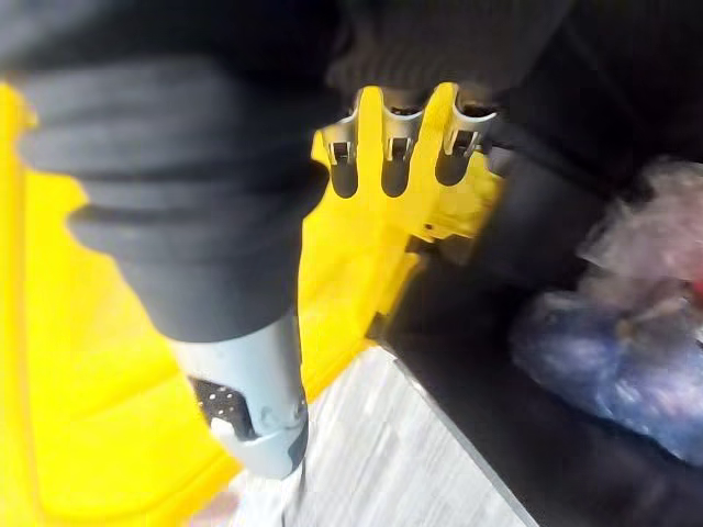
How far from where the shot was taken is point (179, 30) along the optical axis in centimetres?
4.2

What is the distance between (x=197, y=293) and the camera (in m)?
0.067

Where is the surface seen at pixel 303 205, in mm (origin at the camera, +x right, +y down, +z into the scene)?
(-8, -14, 67)

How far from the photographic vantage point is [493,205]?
11.22 inches

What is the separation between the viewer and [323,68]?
64mm

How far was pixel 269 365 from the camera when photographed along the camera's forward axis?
82 mm

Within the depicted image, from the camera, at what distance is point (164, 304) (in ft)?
0.224

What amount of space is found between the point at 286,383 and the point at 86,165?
0.210ft

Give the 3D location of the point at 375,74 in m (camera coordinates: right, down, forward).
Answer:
(0.008, -0.048, 0.079)

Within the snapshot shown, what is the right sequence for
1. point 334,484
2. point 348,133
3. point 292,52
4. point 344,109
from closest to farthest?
point 292,52 < point 344,109 < point 348,133 < point 334,484

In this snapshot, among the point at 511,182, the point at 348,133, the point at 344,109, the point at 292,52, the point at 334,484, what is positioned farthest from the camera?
the point at 334,484

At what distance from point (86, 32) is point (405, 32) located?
5.3 centimetres

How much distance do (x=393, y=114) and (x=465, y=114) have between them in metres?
0.028

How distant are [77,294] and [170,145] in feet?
0.539

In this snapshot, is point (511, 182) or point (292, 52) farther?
point (511, 182)

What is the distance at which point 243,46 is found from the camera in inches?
1.86

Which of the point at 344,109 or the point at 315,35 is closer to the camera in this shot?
the point at 315,35

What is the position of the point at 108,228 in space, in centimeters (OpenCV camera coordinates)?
(-4.1, -0.8, 5.8)

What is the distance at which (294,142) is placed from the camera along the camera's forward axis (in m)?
0.061

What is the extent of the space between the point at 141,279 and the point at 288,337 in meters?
0.035

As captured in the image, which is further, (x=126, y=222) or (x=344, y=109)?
(x=344, y=109)

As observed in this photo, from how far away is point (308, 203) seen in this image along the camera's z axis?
0.069 meters

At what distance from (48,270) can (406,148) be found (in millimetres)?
178
